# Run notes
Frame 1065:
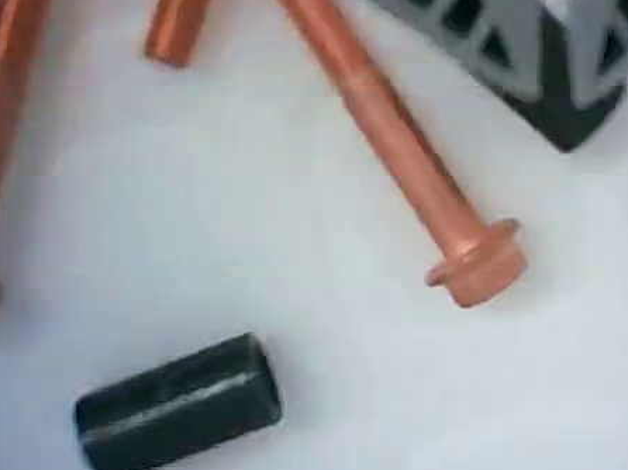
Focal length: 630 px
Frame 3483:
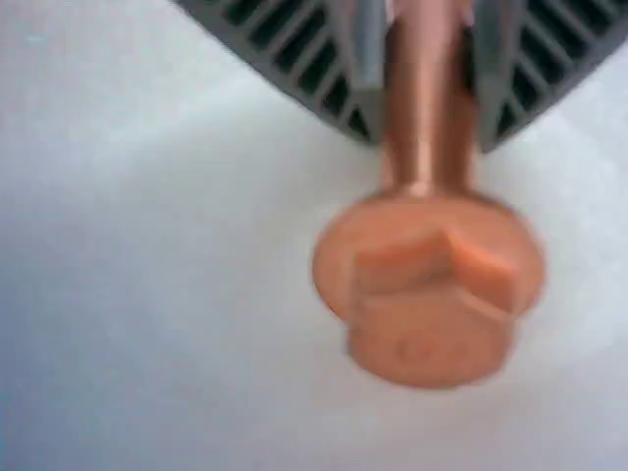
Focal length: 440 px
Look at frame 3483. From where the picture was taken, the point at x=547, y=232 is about 12.2 centimetres away.
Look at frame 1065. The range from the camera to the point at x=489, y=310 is 24.5 centimetres.
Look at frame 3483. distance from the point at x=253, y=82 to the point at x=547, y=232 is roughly 9.0 centimetres
